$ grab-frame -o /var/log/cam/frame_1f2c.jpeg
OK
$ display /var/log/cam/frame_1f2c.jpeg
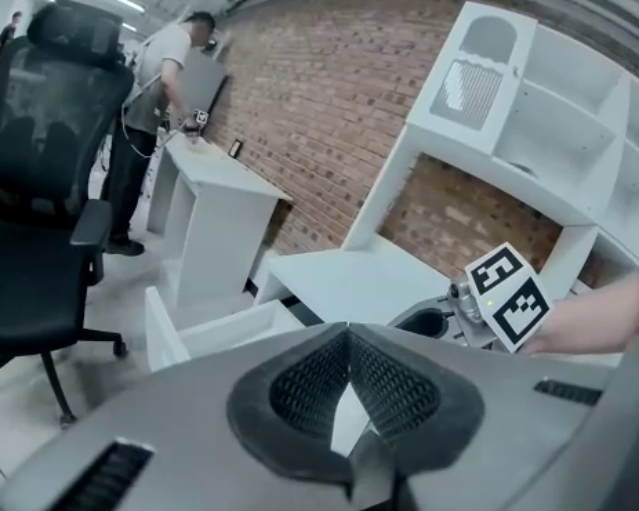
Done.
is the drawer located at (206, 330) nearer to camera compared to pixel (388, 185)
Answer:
yes
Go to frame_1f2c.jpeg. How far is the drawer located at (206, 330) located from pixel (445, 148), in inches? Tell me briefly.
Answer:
The distance is about 34.2 inches.
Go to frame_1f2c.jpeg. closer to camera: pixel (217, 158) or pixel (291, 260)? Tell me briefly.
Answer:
The closer one is pixel (291, 260).
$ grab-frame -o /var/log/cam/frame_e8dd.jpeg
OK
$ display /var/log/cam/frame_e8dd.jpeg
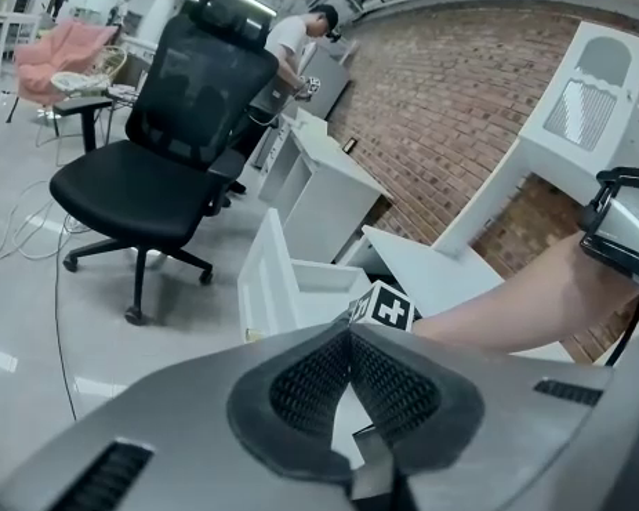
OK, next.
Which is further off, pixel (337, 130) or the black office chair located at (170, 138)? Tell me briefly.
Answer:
The farther one is pixel (337, 130).
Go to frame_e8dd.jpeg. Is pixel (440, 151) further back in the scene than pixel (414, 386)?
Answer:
yes
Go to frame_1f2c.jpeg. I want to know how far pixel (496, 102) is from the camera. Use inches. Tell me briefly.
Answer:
Pixel (496, 102) sits about 15.4 inches away.
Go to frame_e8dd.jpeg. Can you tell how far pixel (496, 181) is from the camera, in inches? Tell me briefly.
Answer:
About 21.1 inches.
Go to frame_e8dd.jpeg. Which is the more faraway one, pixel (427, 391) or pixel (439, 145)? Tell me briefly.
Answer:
Pixel (439, 145), by depth.
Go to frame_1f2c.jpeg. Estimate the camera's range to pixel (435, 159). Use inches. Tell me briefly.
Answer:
31.1 inches, roughly.
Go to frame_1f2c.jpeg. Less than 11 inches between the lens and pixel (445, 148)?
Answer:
no
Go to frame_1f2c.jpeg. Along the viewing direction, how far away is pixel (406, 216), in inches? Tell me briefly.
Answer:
The camera is 35.5 inches from pixel (406, 216).
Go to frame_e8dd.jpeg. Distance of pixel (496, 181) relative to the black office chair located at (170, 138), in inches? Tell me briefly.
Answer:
They're about 49.7 inches apart.
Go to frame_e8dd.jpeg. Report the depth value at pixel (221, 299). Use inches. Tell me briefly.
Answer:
39.6 inches from the camera.
